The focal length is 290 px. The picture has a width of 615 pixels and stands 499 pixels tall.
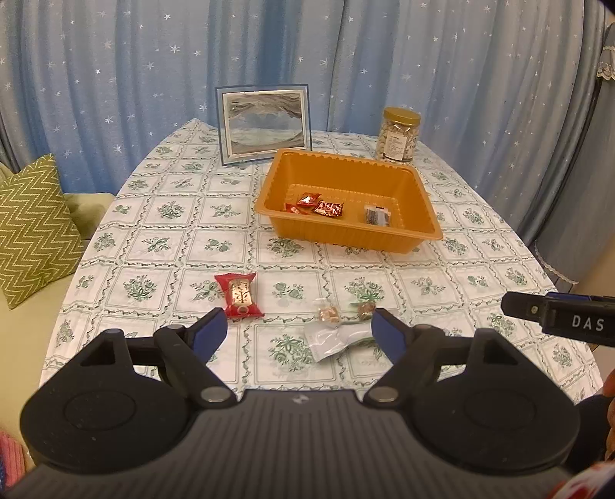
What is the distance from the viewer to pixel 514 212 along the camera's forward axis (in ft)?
3.811

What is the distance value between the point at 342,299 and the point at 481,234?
1.141ft

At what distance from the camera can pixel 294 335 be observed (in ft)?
1.027

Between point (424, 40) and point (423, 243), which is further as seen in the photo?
point (424, 40)

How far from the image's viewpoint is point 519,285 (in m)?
0.388

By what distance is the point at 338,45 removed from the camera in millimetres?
686

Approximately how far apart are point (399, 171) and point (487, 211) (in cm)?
25.0

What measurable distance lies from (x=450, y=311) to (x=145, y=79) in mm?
973

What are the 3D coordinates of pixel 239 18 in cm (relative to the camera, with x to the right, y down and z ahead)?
(-17.1, -63.6, 61.6)

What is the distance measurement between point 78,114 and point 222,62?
22.78 inches

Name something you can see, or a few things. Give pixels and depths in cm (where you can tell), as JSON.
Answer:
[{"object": "red wrapped snack", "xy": [239, 294], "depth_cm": 31.4}, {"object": "green zigzag cushion", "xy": [33, 227]}, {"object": "orange tray", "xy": [419, 235], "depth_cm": 37.3}, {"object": "clear dark-filled packet", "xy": [377, 215]}, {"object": "white-green sachet", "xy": [333, 341], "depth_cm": 30.1}]

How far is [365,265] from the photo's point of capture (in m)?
0.409

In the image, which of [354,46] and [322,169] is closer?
[322,169]

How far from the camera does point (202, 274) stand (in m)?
0.368

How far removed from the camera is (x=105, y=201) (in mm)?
798

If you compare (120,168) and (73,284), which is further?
(120,168)

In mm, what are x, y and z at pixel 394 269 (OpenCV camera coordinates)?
(140, 39, 406)

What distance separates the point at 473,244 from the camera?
466 millimetres
